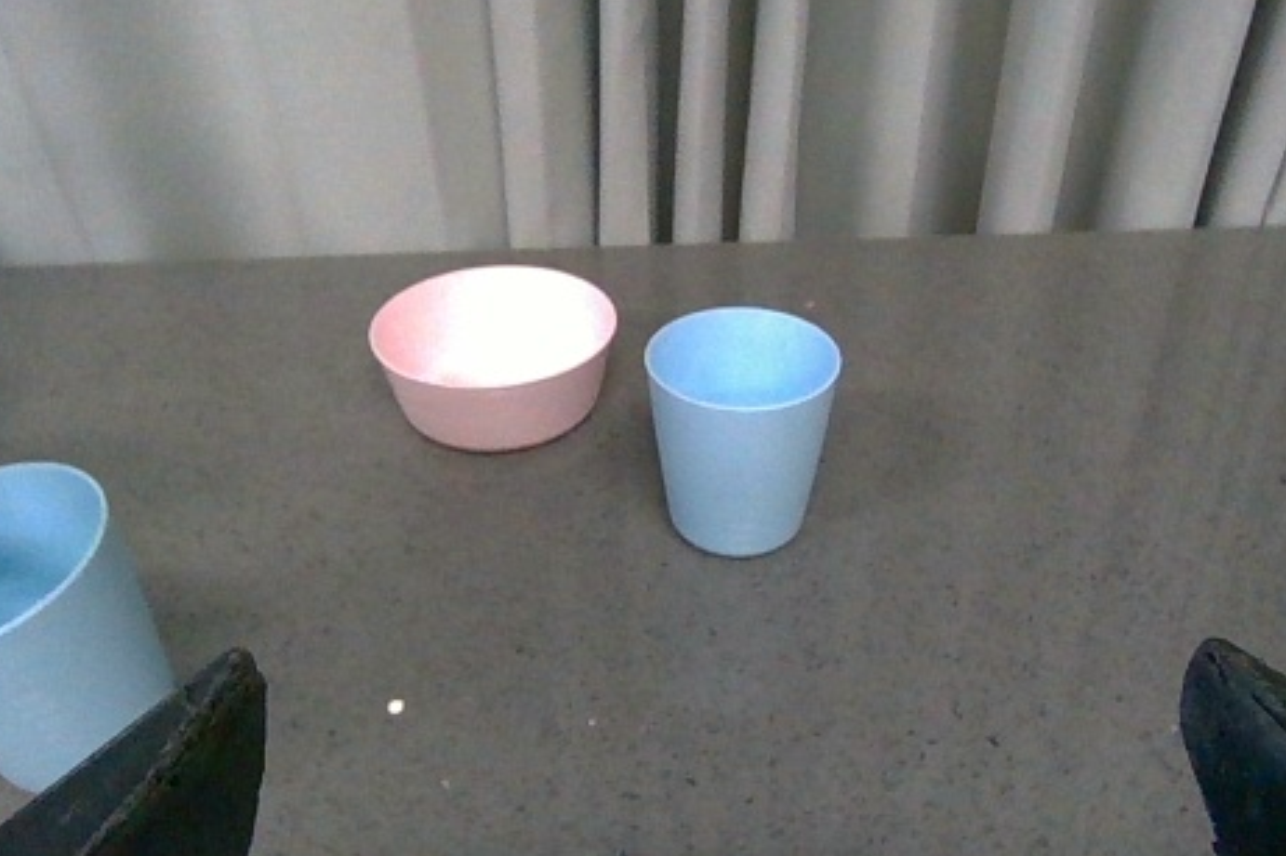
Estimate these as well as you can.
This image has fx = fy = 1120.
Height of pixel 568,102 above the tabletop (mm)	95
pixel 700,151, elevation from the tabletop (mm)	62
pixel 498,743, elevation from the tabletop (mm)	0
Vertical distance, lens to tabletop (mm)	298
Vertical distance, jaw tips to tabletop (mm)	224
